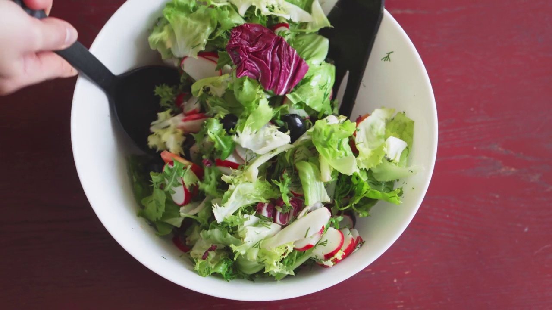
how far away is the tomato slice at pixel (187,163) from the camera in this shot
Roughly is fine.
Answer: Depth: 0.41m.
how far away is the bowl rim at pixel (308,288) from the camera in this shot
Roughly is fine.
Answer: Depth: 0.39m.
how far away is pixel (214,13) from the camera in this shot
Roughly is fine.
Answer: Depth: 0.40m.
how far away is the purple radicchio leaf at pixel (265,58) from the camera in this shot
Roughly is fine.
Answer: Depth: 0.40m.
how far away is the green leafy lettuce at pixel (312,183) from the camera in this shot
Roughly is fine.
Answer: Depth: 0.39m.
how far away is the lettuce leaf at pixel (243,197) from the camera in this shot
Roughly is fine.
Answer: Depth: 0.39m.
